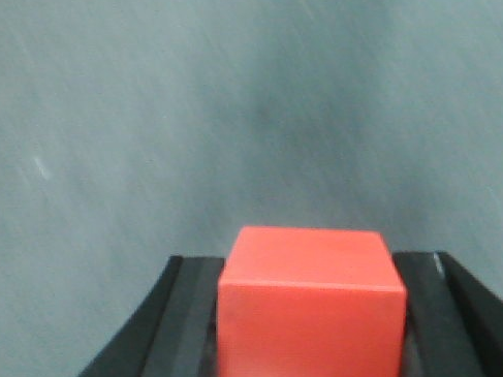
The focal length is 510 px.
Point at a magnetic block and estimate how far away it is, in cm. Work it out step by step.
Position in the image: (313, 299)
Opposite edges: (217, 321), (404, 321)
Span in the image = 404 - 217 = 187 px
Physical span ≈ 3.4 cm
Distance = focal length * physical span / span in the image = 510 * 3.4 / 187 = 9.3 cm
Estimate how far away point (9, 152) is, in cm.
23.2
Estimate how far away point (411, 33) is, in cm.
25.3
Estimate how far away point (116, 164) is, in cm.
23.5
